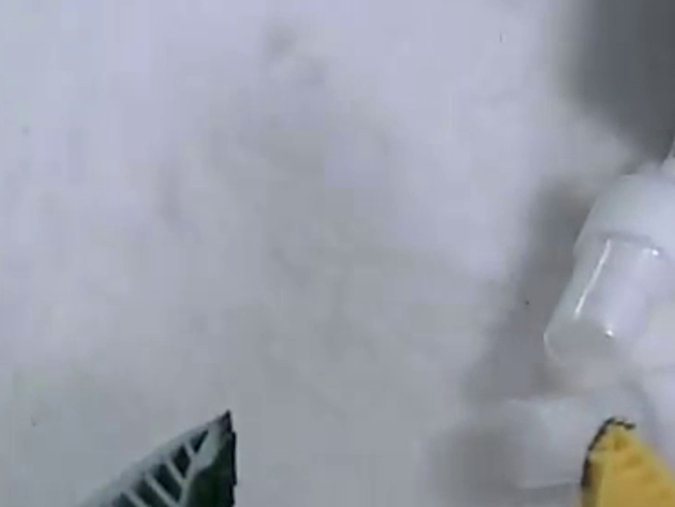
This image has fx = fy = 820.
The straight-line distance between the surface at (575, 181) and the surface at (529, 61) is 34mm.
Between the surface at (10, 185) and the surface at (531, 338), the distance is 120mm.
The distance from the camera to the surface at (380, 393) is 170mm.
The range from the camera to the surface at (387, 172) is 191mm.
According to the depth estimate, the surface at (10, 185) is 182mm from the camera.
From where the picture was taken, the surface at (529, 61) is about 207mm away.
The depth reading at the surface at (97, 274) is 175mm.
